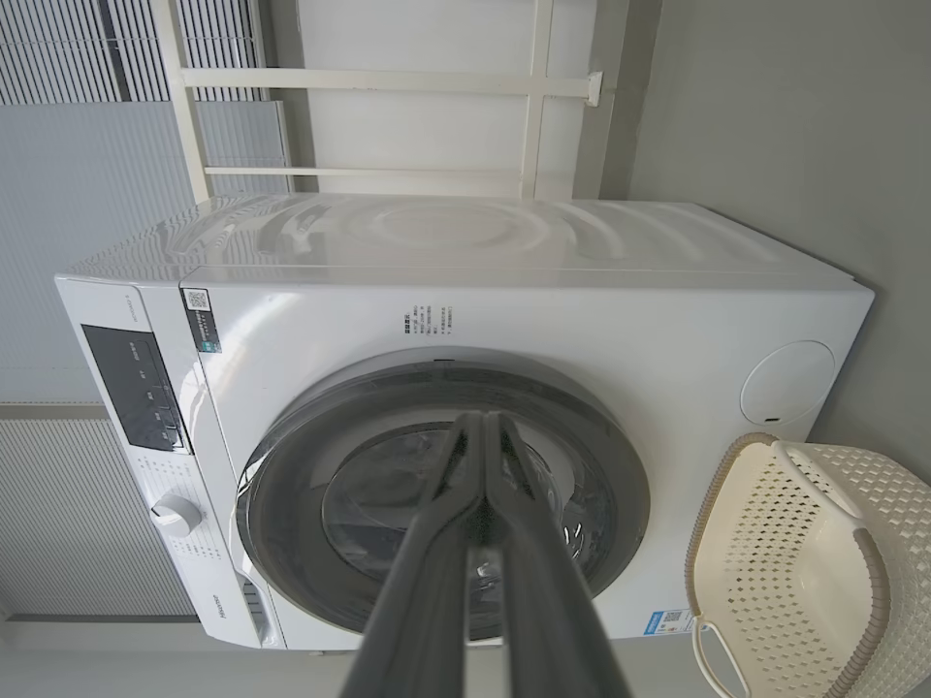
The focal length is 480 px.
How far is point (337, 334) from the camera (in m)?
0.438
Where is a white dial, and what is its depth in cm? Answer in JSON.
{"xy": [175, 512], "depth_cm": 52.9}
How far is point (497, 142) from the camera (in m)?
1.087
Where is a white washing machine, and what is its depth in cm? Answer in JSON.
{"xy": [304, 323], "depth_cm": 42.9}
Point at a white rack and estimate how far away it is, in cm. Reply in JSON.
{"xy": [532, 85], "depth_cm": 100.6}
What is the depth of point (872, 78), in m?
0.464
